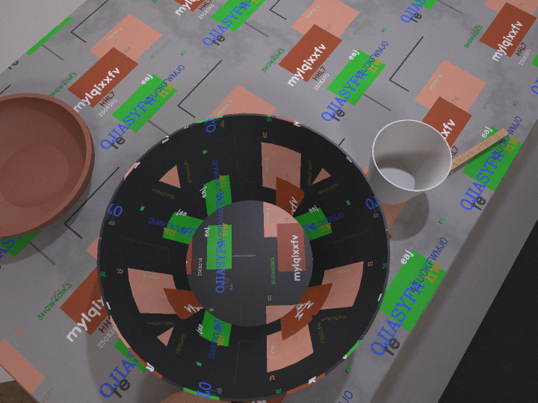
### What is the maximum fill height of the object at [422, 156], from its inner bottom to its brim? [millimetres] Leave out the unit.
63

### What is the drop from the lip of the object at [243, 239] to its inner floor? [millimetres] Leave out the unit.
86

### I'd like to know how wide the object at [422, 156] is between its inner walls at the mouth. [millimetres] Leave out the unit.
69

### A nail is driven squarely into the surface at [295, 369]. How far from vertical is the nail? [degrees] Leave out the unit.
62

